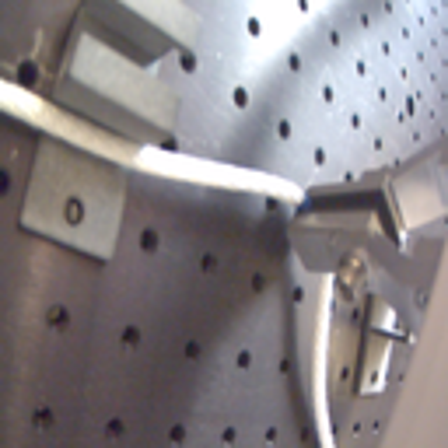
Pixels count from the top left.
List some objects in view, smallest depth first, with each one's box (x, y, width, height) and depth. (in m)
1. small metal plate: [21, 136, 105, 123]; 0.105 m
2. gray metal bracket: [21, 0, 179, 259]; 0.105 m
3. small metal plate: [357, 298, 39, 98]; 0.197 m

